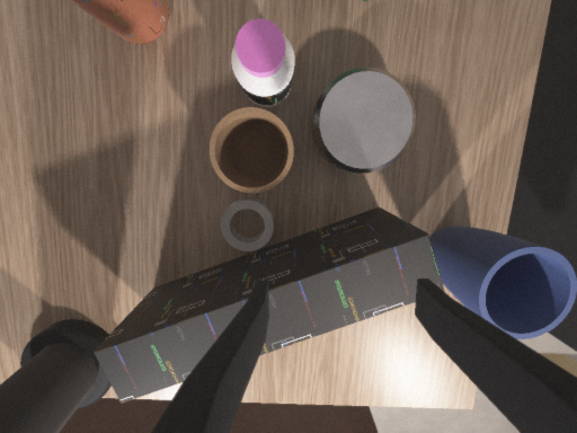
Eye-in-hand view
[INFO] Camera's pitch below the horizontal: 79 degrees
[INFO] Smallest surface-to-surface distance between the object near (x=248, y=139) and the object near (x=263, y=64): 1 centimetre
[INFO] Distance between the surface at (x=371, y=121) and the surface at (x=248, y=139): 11 centimetres
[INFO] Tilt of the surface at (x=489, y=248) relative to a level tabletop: 89 degrees
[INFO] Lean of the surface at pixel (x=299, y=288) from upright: 89 degrees
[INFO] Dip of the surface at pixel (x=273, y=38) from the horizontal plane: 0 degrees
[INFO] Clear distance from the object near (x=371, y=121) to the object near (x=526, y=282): 8 centimetres
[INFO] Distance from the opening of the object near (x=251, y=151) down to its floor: 6 centimetres
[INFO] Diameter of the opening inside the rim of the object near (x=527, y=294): 6 centimetres
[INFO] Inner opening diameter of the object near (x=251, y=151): 5 centimetres
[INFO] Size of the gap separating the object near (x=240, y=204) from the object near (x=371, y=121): 7 centimetres
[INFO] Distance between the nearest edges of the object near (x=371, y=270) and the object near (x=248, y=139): 6 centimetres
